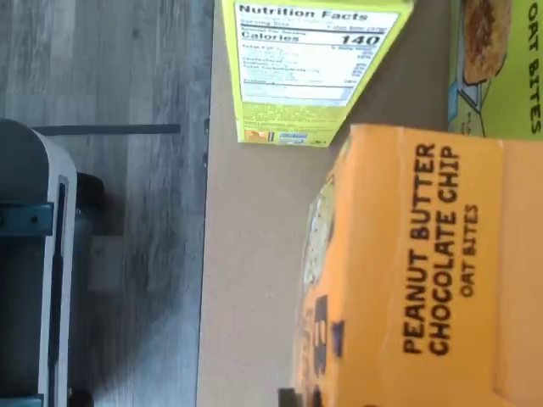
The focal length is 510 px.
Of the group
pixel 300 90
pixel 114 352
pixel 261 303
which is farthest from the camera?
pixel 114 352

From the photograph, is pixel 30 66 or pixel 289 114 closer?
pixel 289 114

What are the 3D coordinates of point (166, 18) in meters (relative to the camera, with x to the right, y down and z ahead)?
(-0.228, -0.396, 1.047)

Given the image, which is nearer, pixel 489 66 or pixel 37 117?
pixel 489 66

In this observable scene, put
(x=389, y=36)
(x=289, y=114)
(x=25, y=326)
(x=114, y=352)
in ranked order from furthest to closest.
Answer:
(x=114, y=352) > (x=25, y=326) > (x=289, y=114) > (x=389, y=36)

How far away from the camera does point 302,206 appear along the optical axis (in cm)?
26.7

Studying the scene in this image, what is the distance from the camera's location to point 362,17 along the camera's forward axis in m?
0.13

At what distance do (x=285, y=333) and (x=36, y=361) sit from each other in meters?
0.51

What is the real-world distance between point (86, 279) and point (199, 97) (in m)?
0.42

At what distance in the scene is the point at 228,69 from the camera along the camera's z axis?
27.4 cm

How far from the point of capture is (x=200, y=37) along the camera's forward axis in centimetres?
104.0

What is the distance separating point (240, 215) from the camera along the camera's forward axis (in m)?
0.27

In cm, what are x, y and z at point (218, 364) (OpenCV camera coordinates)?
(-3.0, 7.6, 25.9)

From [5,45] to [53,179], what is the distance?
1.776ft

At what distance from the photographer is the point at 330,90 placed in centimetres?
18.3

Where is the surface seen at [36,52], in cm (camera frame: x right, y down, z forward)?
(-49.3, -32.4, 104.6)

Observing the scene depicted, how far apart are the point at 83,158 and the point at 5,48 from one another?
28.7cm

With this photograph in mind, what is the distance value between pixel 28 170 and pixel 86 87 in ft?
1.37

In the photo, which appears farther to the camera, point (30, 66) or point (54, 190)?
point (30, 66)

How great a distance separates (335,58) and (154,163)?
0.90 metres

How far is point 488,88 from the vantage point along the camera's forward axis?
21.6cm

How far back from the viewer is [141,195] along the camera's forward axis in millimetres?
1004

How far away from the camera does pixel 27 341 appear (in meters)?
0.65
